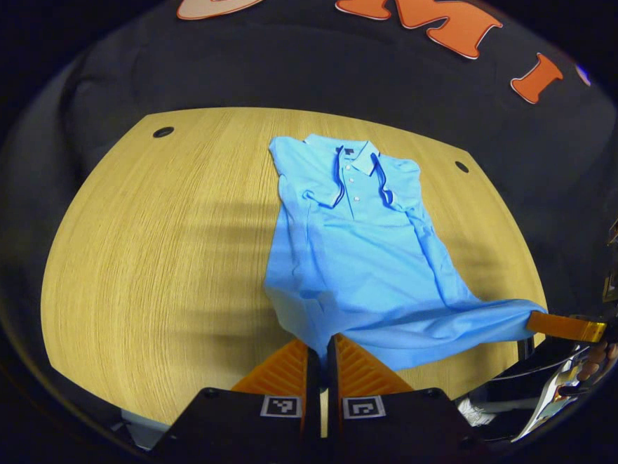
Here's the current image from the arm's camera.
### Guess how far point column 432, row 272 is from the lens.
30.6 centimeters

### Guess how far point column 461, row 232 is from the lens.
38.0 centimeters

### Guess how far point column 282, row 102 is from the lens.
51.8 centimeters

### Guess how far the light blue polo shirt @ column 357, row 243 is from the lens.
31.7 centimeters

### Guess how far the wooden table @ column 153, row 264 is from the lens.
24.6 centimeters

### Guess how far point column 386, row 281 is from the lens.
28.9 centimeters

